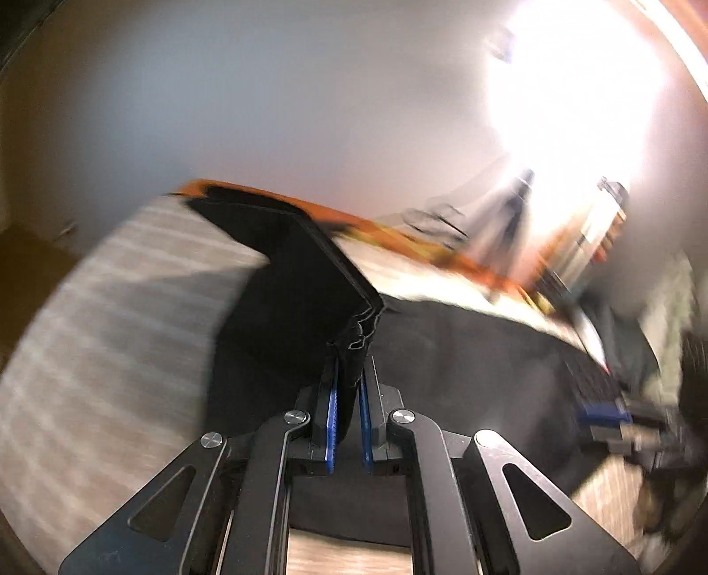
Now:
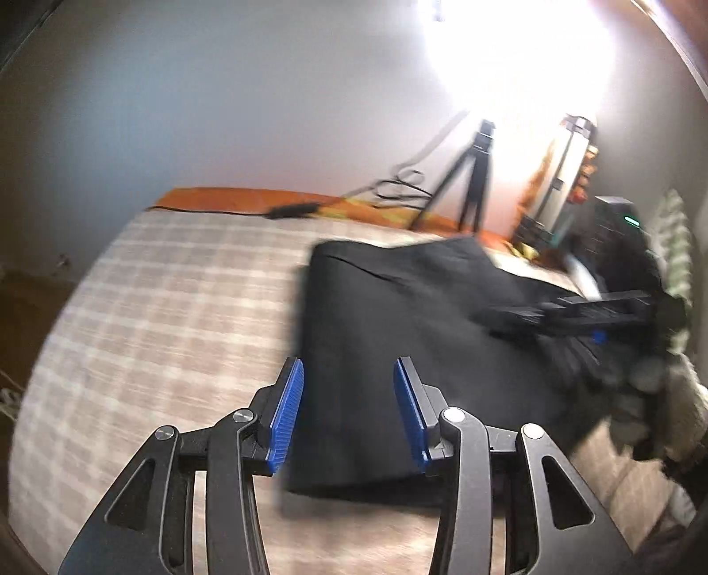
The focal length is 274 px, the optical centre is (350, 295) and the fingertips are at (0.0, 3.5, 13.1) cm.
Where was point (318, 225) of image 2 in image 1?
[347, 246]
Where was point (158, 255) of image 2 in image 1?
[176, 248]
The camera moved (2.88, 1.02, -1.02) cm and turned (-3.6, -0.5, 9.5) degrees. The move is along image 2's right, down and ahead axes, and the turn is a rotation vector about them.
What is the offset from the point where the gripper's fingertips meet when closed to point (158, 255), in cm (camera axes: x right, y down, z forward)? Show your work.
In image 1: (176, 248)
Lens distortion: too large to triangulate
Estimated depth: about 24.0 cm
Right of the camera: about -20.7 cm
Down from the camera: about -4.3 cm
From the fingertips = (right, down, depth) - fingertips = (-20.7, -4.3, 24.0) - (0.0, 3.5, 13.1) = (-20.7, -7.8, 10.9) cm
Between the fingers? no
